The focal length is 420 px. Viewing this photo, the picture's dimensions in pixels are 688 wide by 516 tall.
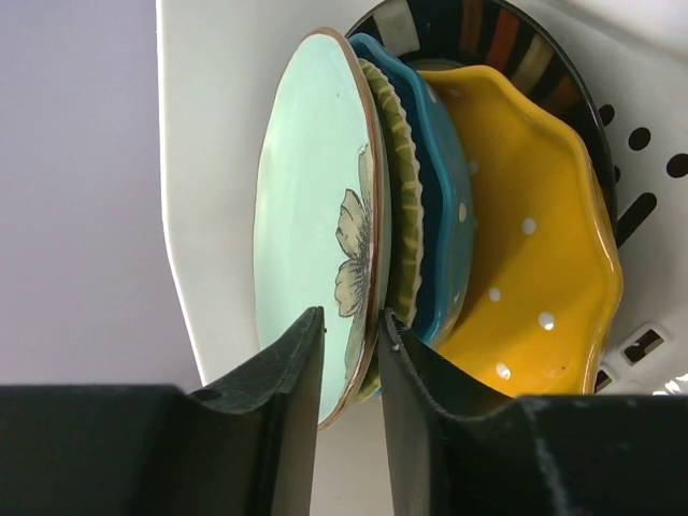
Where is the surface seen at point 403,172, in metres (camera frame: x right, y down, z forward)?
(0.017, -0.032, 0.145)

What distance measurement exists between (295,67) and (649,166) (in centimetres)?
16.0

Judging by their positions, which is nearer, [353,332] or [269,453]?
[269,453]

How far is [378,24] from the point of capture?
0.221 metres

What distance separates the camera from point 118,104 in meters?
0.289

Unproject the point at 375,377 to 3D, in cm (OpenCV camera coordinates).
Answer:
(0.8, 4.0, 15.0)

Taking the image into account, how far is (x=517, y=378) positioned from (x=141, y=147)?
30.6 cm

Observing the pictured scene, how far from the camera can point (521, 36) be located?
16.9cm

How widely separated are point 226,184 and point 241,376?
0.255 m

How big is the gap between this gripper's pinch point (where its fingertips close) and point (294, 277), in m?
0.097

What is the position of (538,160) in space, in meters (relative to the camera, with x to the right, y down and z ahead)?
(0.074, -0.042, 0.169)

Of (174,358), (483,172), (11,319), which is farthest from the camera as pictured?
(174,358)

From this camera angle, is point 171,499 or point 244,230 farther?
point 244,230

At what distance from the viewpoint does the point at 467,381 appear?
84 mm

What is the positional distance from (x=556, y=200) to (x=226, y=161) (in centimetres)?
22.4

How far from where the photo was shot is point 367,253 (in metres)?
0.143

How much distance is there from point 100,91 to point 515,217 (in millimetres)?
272

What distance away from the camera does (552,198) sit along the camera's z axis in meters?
0.166

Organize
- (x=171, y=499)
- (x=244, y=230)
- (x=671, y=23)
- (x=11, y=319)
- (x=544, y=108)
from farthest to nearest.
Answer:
(x=11, y=319) > (x=244, y=230) > (x=544, y=108) > (x=671, y=23) > (x=171, y=499)

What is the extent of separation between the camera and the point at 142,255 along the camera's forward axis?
42.1 cm

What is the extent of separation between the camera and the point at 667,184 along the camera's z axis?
158 mm

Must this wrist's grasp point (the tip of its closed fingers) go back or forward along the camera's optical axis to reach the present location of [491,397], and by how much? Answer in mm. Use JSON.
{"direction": "back", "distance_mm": 75}

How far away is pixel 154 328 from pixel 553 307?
0.501 m

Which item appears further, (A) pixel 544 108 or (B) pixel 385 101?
(A) pixel 544 108

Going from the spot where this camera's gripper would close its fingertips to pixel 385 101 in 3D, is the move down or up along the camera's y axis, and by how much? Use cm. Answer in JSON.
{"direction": "up", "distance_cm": 7.6}

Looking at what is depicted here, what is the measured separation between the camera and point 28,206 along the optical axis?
0.328 meters

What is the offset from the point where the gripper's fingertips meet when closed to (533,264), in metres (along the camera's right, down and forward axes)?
(0.078, -0.018, 0.029)
